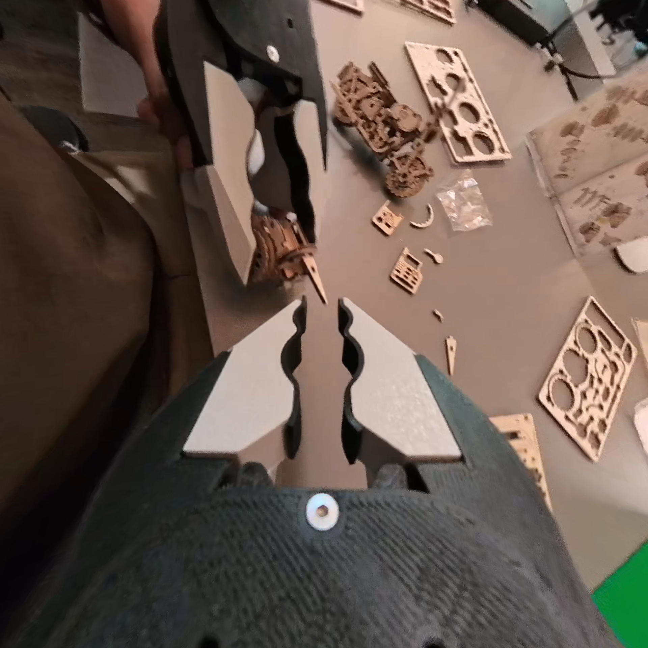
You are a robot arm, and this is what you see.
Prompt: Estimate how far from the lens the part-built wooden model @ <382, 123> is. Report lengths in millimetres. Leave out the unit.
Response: 242

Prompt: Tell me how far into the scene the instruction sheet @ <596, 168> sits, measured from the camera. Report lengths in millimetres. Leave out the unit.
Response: 316

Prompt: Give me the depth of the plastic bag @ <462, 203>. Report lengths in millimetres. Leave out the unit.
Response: 289

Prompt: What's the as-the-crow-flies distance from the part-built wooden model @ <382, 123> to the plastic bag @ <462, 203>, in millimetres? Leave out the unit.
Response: 118

